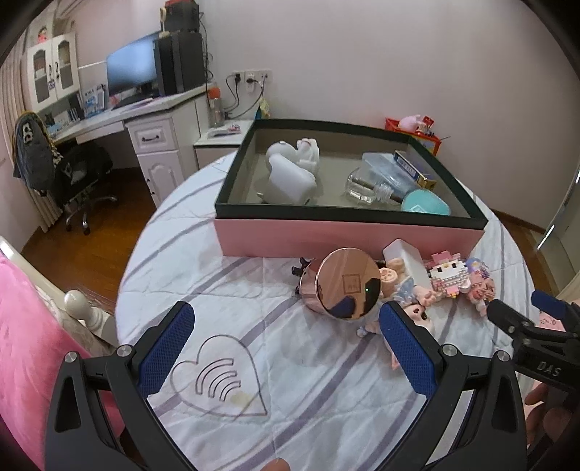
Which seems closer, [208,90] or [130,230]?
[208,90]

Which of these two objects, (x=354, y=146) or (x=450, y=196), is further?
(x=354, y=146)

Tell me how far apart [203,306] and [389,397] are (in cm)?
15.9

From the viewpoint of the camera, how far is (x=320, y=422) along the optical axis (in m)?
0.107

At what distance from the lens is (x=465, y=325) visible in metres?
0.148

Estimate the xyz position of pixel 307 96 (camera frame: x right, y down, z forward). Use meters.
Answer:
(0.141, -0.865, 1.163)

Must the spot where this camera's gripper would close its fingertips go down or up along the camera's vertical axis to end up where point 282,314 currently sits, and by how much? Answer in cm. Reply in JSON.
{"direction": "down", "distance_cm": 2.3}

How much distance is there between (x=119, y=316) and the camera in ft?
0.515

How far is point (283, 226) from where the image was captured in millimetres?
179

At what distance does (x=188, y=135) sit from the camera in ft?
3.312

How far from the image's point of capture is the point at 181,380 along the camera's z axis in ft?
0.400

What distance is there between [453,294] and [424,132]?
1367 mm

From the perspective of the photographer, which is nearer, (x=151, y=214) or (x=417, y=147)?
(x=417, y=147)

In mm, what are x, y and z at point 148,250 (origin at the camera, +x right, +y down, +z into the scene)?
(-144, 12, 205)

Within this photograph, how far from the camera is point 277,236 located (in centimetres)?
18.6

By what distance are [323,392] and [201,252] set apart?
0.527ft

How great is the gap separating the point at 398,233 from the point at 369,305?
3.39 inches

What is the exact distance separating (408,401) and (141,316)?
0.729 ft

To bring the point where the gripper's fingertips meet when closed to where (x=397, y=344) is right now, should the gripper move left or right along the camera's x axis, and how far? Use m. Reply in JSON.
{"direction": "right", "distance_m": 0.051}

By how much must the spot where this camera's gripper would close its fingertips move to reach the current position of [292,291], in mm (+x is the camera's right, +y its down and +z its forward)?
(6, 8, 49)

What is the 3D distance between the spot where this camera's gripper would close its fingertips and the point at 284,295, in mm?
47

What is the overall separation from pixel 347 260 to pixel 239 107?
1435 millimetres

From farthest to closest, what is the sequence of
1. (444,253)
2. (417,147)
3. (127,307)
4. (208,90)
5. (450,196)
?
(208,90)
(417,147)
(450,196)
(444,253)
(127,307)

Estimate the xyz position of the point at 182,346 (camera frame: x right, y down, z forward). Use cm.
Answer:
(-4.8, 5.0, 8.8)

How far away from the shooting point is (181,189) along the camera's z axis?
0.285m

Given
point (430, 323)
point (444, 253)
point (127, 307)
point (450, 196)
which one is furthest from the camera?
point (450, 196)

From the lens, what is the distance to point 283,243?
19.2 centimetres
